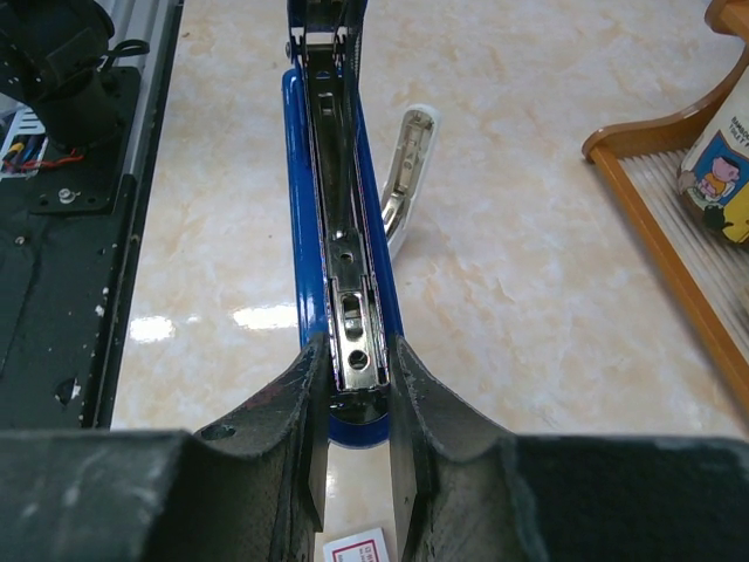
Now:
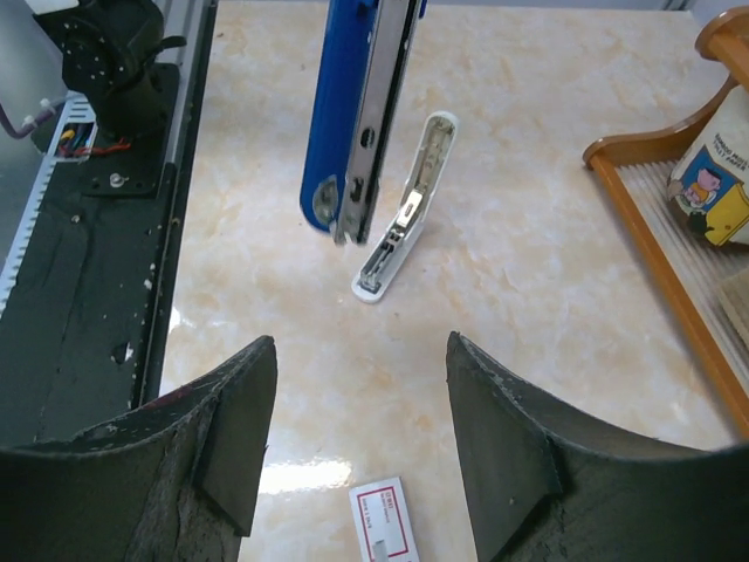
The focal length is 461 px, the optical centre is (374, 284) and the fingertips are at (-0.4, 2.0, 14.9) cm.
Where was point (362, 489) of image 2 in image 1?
[338, 544]
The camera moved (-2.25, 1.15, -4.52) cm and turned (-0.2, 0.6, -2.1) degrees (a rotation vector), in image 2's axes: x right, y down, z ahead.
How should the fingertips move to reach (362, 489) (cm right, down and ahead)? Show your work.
Same point in image 1: (338, 544)
Lens distortion: small
Without the rotation = (338, 544) rotated by (0.2, -0.6, 2.1) degrees = (324, 541)
Parallax in y = 541 - 489 = 52 px
Pixels from centre = 541 - 284 = 257 px
Depth = (focal length * move down - pixels from centre * move ahead) / parallax = (461 * 1.15 - 257 * (-4.52)) / 52 = (530.15 - (-1161.64)) / 52 = 1691.79 / 52 = 32.5 cm
Right of the camera ~ -0.9 cm
Down from the camera ~ 14.6 cm
Offset = (right, down, depth) - fingertips = (-0.9, 14.6, 32.5) - (-0.4, 2.0, 14.9) = (-0.5, 12.6, 17.6) cm
Would closing now pinch that exact spot? no
